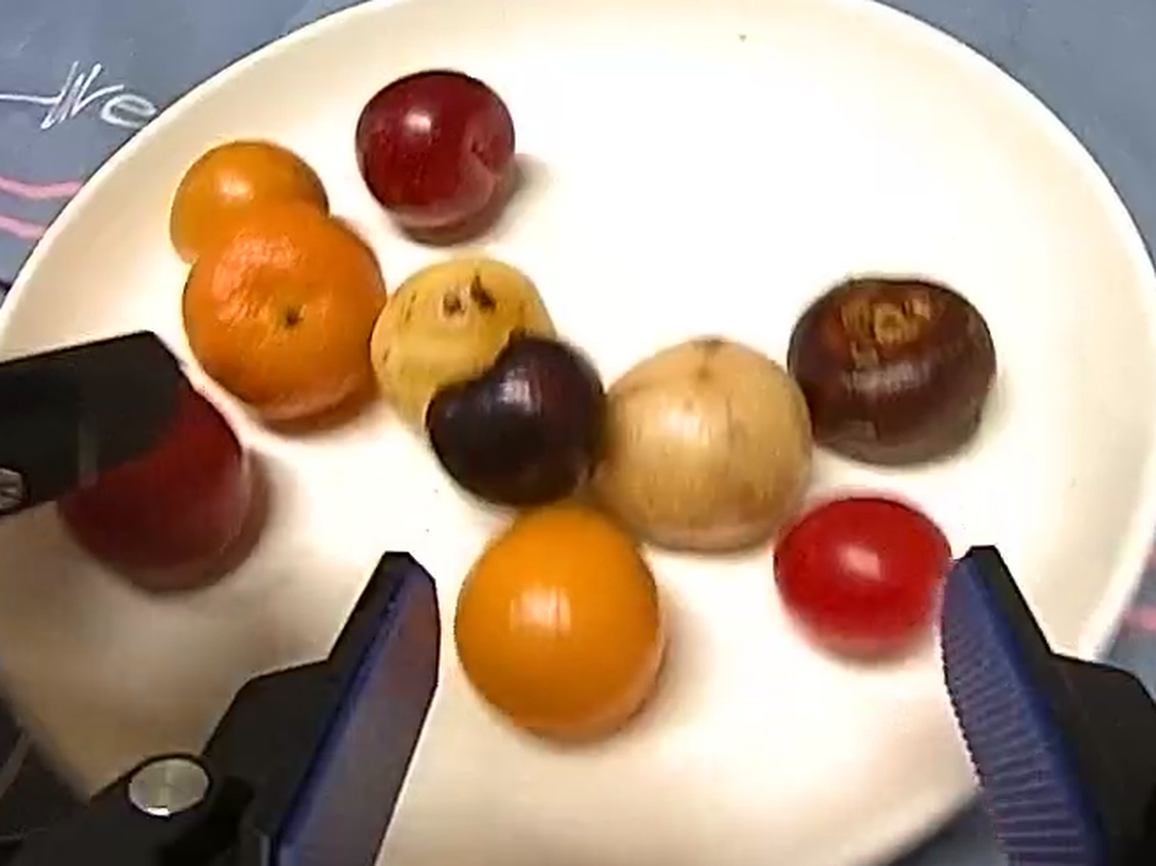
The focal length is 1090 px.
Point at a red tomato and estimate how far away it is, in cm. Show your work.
Pixel: (863, 567)
Edge pixels: (862, 496), (862, 655)
Apparent span = 655 - 496 = 159 px
Real span ~ 2.7 cm
Distance from the camera = focal length * real span / apparent span = 1090 * 2.7 / 159 = 18.5 cm
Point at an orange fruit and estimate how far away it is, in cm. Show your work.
Pixel: (558, 607)
Edge pixels: (488, 547), (644, 703)
Apparent span = sqrt((644 - 488)**2 + (703 - 547)**2) = 221 px
Real span ~ 3.6 cm
Distance from the camera = focal length * real span / apparent span = 1090 * 3.6 / 221 = 17.8 cm
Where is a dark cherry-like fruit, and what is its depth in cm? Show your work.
Pixel: (442, 129)
Edge pixels: (357, 154), (514, 154)
Apparent span = 514 - 357 = 157 px
Real span ~ 3.8 cm
Distance from the camera = focal length * real span / apparent span = 1090 * 3.8 / 157 = 26.4 cm
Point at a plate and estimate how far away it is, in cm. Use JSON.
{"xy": [726, 136], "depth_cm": 28.3}
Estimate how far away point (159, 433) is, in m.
0.14
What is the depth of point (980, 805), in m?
0.17
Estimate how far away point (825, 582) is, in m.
0.17
